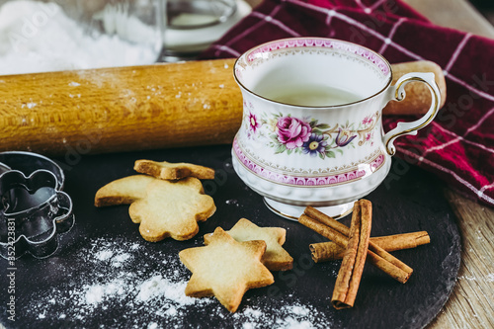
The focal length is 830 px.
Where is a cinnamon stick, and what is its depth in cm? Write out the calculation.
Position in the image: (378, 240)
Endpoints: (311, 253), (429, 237)
Apparent size = sqrt((429 - 311)^2 + (253 - 237)^2) = 119 px
Actual size: about 6.2 cm
Distance from the camera = focal length * actual size / apparent size = 830 * 6.2 / 119 = 43.2 cm
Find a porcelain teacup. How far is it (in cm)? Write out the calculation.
Position in the image: (317, 123)
Endpoints: (248, 186), (386, 61)
Apparent size = sqrt((386 - 248)^2 + (186 - 61)^2) = 186 px
Actual size: about 9.8 cm
Distance from the camera = focal length * actual size / apparent size = 830 * 9.8 / 186 = 43.7 cm
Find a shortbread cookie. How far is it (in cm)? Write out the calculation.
Position in the image: (160, 205)
Endpoints: (97, 193), (211, 214)
Apparent size = sqrt((211 - 97)^2 + (214 - 193)^2) = 116 px
Actual size: about 6.4 cm
Distance from the camera = focal length * actual size / apparent size = 830 * 6.4 / 116 = 45.8 cm
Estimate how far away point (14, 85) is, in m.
0.498
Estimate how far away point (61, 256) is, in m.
0.431
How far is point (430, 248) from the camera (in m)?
0.438
